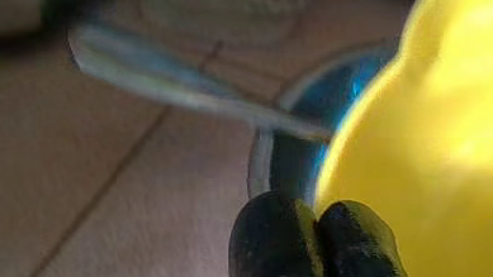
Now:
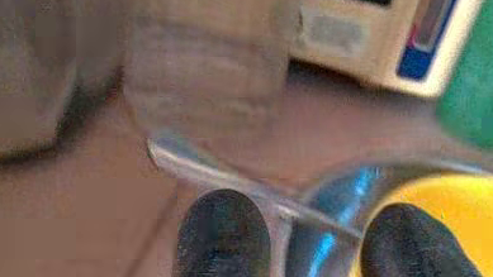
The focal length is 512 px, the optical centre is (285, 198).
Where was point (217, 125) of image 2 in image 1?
[235, 21]
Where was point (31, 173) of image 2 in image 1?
[16, 65]
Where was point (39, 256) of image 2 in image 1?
[10, 155]
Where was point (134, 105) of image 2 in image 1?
out of view
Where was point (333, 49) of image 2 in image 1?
out of view
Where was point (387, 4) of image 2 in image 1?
out of view
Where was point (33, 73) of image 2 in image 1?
out of view
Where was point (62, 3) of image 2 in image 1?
out of view
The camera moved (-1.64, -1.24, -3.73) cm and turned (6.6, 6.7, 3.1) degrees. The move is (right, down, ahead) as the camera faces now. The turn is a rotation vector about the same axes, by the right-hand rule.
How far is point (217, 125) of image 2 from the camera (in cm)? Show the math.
Same point in image 1: (235, 21)
Lens distortion: small
Corrected for the turn = (235, 21) rotated by (-6.6, -6.7, -3.1) degrees = (168, 87)
Parallax in x = 168 - 217 = -49 px
Pixels from centre = 168 - 285 = -117 px
Depth = (focal length * move right - pixels from centre * move ahead) / parallax = (512 * (-1.64) - (-117) * (-3.73)) / (-49) = (-839.68 - 436.41) / (-49) = -1276.09 / (-49) = 26.0 cm
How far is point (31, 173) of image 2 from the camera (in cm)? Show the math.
Same point in image 1: (16, 65)
Lens distortion: small
Corrected for the turn = (16, 65) rotated by (-6.6, -6.7, -3.1) degrees = (-64, 136)
Parallax in x = -64 - 31 = -95 px
Pixels from centre = -64 - 285 = -349 px
Depth = (focal length * move right - pixels from centre * move ahead) / parallax = (512 * (-1.64) - (-349) * (-3.73)) / (-95) = (-839.68 - 1301.77) / (-95) = -2141.45 / (-95) = 22.5 cm
